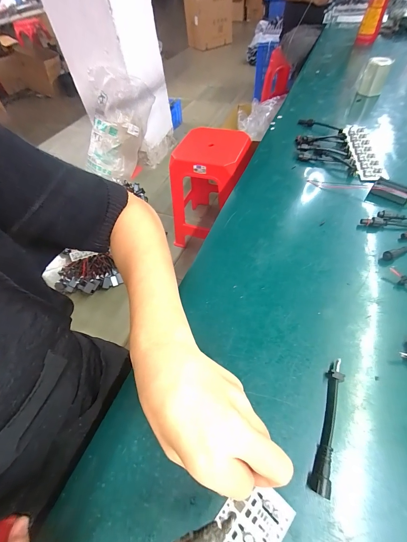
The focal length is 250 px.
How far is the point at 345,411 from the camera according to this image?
0.22 meters

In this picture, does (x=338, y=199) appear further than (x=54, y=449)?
Yes

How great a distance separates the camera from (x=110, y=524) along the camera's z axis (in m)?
0.19

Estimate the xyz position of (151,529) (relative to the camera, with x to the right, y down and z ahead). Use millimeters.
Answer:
(-39, 196, 188)

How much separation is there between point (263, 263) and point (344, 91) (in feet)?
1.99

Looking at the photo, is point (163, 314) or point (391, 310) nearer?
point (163, 314)

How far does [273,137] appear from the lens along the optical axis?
0.51 m

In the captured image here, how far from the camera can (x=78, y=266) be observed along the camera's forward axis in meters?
1.16

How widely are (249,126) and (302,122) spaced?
0.79m

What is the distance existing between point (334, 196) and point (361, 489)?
36.6 cm

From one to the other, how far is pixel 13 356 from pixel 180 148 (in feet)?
3.08

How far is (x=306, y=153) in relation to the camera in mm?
456

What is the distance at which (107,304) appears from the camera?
1.20m

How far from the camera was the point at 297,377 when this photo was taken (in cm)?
24.3

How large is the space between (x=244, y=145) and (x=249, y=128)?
336 millimetres

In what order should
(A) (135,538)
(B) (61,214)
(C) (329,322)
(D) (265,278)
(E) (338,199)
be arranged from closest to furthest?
(A) (135,538), (B) (61,214), (C) (329,322), (D) (265,278), (E) (338,199)

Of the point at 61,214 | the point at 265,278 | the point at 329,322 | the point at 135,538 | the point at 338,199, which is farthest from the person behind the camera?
the point at 338,199

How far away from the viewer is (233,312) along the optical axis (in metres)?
0.29

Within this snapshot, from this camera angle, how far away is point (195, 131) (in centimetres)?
103.2

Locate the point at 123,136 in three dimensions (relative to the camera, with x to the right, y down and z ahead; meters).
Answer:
(-0.463, -0.777, 1.430)

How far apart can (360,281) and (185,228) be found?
3.121 ft

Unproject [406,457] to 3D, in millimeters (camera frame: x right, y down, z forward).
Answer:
(165, 152, 201)

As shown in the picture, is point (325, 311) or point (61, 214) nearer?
point (61, 214)
